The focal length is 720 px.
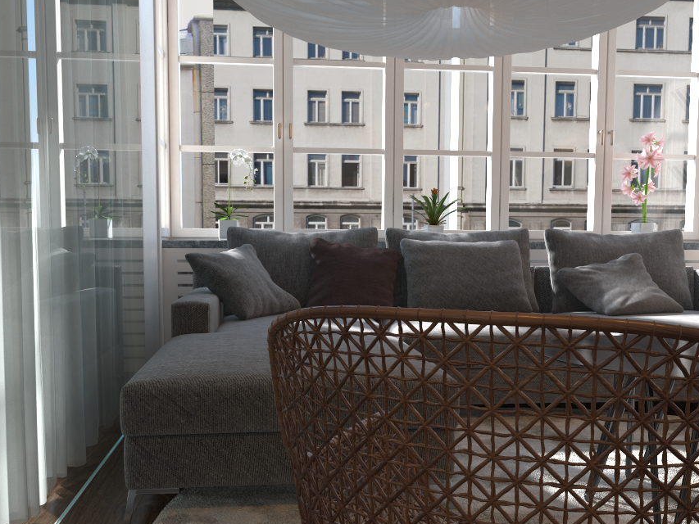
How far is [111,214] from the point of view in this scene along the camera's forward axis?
278 cm

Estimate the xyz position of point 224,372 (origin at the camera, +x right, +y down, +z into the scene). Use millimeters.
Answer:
(-363, 322, 2081)

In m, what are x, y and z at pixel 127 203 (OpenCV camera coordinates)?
(-0.95, -0.25, 3.11)

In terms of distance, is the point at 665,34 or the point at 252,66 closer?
the point at 665,34

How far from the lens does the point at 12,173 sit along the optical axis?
1.71 m

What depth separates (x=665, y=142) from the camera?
163ft

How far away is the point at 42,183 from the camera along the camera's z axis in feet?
6.35

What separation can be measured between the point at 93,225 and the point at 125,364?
0.77 meters

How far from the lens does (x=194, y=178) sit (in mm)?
60546

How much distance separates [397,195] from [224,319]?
5.11ft

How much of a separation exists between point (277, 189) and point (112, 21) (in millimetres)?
1770

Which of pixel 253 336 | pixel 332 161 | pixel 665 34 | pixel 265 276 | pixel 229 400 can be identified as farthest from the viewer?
pixel 332 161

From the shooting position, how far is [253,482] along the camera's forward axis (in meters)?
2.05

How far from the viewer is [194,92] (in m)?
60.1

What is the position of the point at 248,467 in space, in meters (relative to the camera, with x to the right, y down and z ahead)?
(-0.29, 0.59, 2.03)

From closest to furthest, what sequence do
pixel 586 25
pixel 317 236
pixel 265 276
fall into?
pixel 586 25 → pixel 265 276 → pixel 317 236

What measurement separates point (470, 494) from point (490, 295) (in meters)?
2.95

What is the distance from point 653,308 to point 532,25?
2.00m

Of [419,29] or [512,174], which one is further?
[512,174]

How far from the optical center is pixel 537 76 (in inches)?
2078

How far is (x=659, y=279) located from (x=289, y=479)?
2771 mm

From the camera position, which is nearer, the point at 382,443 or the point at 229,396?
the point at 382,443

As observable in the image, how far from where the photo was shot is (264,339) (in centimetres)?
264
